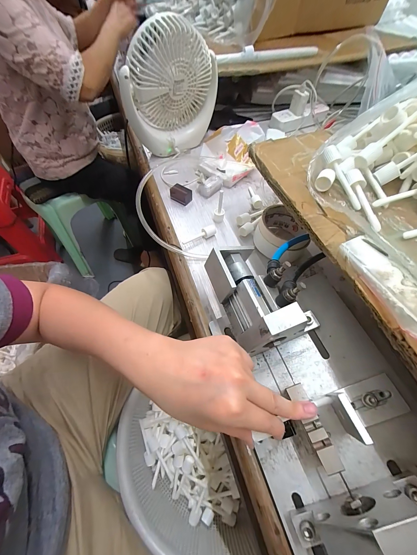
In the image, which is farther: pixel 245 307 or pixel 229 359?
pixel 245 307

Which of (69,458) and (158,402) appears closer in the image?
(158,402)

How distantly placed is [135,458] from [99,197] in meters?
0.84

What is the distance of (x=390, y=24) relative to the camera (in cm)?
81.9

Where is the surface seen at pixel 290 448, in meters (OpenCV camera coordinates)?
(0.081, 0.172, 0.233)

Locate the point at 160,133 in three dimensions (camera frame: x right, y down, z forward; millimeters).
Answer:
(-106, -317, 508)

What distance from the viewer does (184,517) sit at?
40.0 cm

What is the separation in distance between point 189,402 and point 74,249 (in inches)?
42.40

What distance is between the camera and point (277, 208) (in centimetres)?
39.8

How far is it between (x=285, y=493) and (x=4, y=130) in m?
1.75

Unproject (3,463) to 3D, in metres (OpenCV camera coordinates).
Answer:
(-0.181, 0.164, 0.197)

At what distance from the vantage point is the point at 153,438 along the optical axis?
0.44 metres

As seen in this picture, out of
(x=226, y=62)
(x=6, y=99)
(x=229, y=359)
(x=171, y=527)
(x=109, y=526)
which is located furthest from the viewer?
(x=6, y=99)

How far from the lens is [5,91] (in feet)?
1.93

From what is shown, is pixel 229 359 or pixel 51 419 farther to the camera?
pixel 51 419

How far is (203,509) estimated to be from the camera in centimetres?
41.1

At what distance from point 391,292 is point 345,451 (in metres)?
0.16

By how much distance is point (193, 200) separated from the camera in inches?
18.46

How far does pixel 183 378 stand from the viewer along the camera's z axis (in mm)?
182

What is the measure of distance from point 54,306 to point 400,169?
0.42 metres

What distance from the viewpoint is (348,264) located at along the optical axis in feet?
0.70

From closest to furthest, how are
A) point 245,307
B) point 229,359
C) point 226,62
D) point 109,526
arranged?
point 229,359 < point 245,307 < point 109,526 < point 226,62

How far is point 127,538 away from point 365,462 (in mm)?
329
